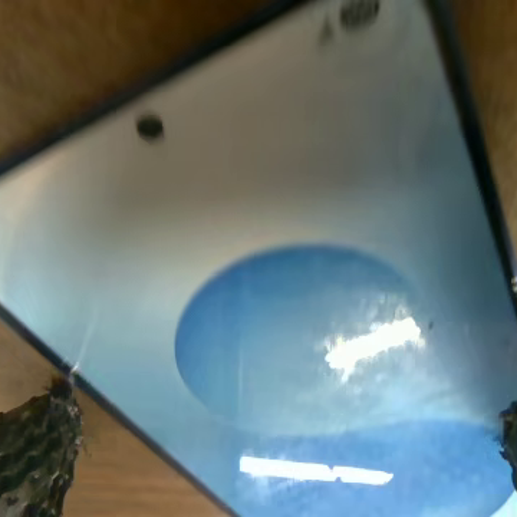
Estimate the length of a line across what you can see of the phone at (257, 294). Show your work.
Physical size ≈ 8.8 cm
Endpoints: (41, 352), (505, 230)
Size in pixels = sqrt((505 - 41)^2 + (352 - 230)^2) = 480 px
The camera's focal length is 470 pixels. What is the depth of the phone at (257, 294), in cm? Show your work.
Distance = focal length * physical size / size in pixels = 470 * 8.8 / 480 = 8.6 cm
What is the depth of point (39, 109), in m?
0.07
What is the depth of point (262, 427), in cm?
10.3
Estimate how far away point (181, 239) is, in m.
0.08
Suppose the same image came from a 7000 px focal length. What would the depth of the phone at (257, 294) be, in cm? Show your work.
Distance = focal length * physical size / size in pixels = 7000 * 8.8 / 480 = 128.3 cm
